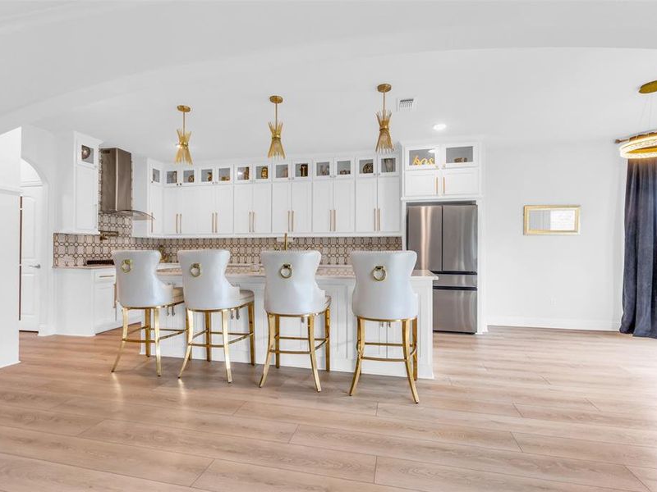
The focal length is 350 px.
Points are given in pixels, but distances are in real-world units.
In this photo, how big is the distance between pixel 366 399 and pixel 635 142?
324 cm

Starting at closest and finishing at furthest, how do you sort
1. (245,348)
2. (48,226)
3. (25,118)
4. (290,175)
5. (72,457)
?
(72,457), (25,118), (245,348), (48,226), (290,175)

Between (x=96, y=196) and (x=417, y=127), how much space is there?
432 centimetres

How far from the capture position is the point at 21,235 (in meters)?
4.46

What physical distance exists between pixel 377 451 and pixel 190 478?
3.08 feet

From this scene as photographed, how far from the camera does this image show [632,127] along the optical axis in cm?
437

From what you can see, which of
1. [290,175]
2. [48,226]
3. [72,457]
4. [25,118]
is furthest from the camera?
[290,175]

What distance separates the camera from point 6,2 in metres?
1.79

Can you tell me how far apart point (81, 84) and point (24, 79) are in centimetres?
39

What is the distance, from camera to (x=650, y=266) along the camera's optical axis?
4.50 m

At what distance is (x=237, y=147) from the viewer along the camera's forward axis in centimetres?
501

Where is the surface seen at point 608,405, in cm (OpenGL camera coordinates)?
(193, -110, -252)

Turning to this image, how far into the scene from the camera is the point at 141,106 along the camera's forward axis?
3.53 meters

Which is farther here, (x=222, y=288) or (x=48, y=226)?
(x=48, y=226)

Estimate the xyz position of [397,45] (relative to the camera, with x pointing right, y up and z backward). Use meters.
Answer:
(0.34, 0.99, -1.75)

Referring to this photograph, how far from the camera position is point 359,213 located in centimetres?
524

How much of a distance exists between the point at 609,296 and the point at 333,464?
16.1 ft

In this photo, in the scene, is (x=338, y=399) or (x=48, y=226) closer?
(x=338, y=399)

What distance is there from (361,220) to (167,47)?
3.70 meters

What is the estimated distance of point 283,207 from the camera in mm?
5481

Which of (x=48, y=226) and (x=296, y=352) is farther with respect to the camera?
(x=48, y=226)

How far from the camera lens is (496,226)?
520cm

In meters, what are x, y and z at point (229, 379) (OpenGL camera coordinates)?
(-0.79, -1.06, -2.79)
